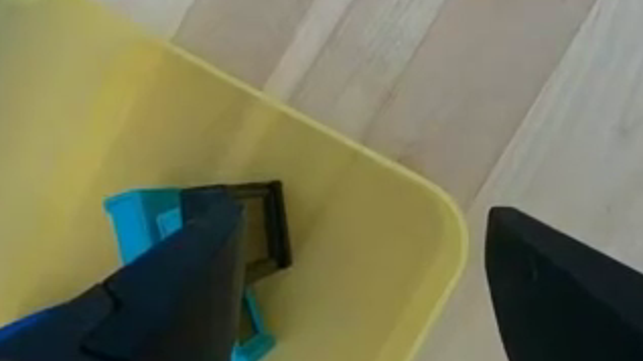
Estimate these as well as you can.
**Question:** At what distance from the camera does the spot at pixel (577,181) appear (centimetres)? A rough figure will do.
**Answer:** 24 centimetres

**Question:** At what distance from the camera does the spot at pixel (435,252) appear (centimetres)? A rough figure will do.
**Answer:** 25 centimetres

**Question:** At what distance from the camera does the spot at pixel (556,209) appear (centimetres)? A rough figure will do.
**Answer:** 24 centimetres

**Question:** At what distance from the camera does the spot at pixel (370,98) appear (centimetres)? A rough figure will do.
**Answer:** 26 centimetres

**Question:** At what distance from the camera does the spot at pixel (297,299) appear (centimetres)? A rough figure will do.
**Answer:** 27 centimetres

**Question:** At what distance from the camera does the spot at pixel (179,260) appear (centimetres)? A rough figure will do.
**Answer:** 8 centimetres

